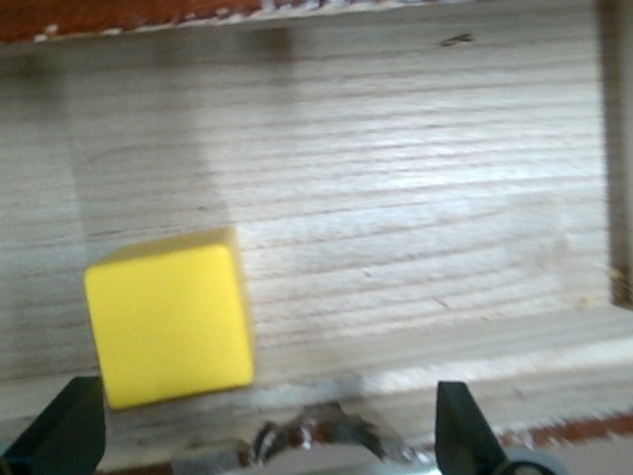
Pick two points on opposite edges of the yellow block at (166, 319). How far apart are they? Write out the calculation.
Actual span ≈ 5.2 cm
Opposite edges: (92, 334), (246, 304)
Span in the image = sqrt((246 - 92)^2 + (334 - 304)^2) = 157 px
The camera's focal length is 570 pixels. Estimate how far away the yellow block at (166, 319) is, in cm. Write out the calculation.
Depth = focal length * actual span / span in the image = 570 * 5.2 / 157 = 18.9 cm
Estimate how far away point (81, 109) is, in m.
0.231
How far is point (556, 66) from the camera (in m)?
0.250
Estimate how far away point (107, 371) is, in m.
0.189
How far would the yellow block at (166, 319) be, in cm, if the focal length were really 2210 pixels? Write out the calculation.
Depth = focal length * actual span / span in the image = 2210 * 5.2 / 157 = 73.2 cm
